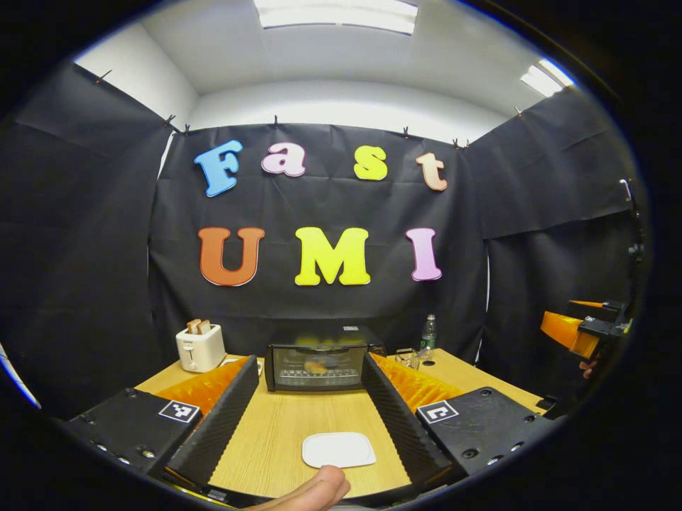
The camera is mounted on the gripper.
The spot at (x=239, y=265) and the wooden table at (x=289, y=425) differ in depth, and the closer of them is the wooden table at (x=289, y=425).
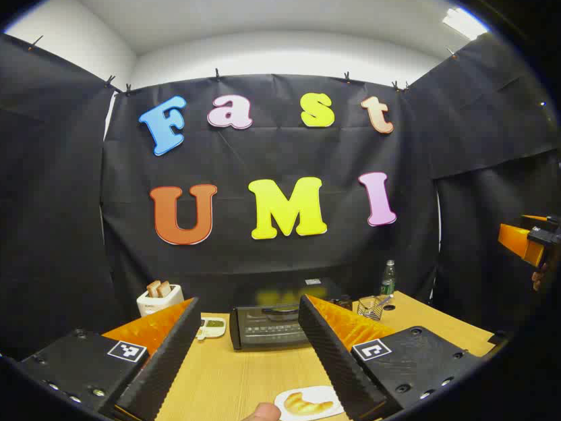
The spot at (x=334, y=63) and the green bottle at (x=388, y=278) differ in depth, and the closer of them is the green bottle at (x=388, y=278).
